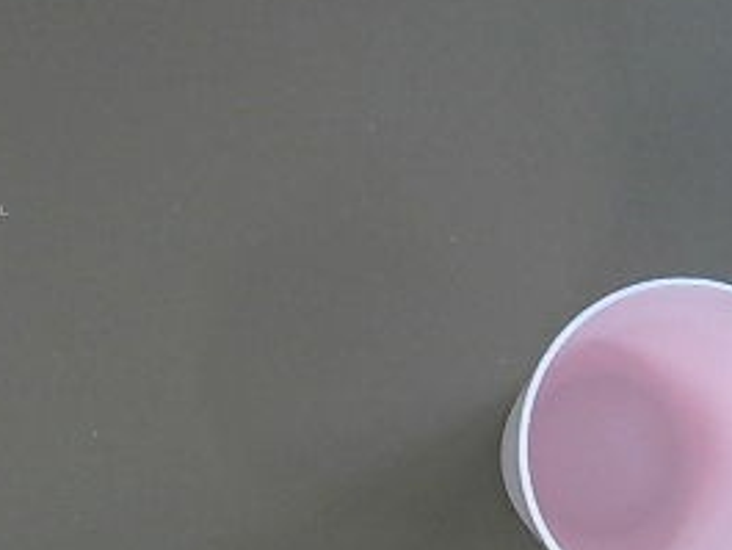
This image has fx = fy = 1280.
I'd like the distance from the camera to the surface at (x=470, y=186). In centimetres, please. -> 37.1 cm
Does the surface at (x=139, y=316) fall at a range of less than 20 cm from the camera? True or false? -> false
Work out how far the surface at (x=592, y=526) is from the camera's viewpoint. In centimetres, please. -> 35.5 cm
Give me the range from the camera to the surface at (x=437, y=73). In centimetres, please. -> 37.5 cm
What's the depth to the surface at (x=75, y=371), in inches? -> 13.9 in
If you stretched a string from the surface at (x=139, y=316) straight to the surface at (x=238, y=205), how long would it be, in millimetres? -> 41 mm
